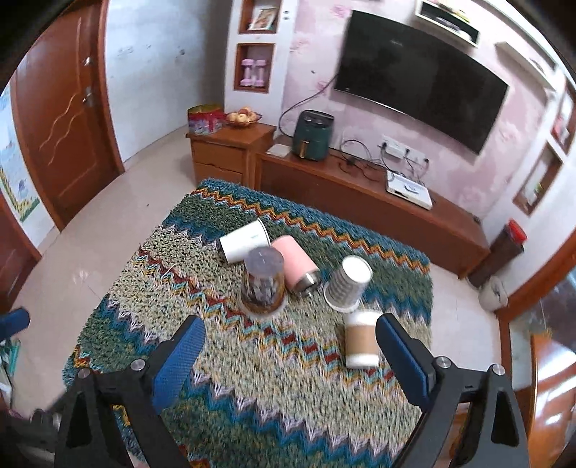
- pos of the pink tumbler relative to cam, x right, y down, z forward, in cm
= (0.7, 2.5, 36.9)
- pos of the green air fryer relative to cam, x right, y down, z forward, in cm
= (11.4, -68.1, 114.7)
